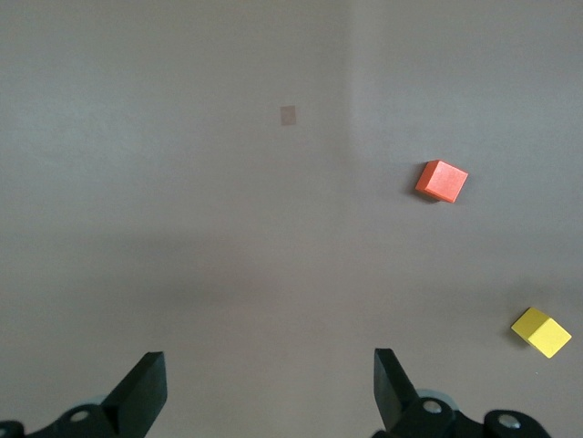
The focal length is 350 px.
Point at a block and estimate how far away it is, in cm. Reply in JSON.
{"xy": [535, 326], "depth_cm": 55.9}
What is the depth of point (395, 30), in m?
0.542
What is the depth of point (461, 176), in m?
0.524
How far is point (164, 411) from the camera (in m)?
0.620
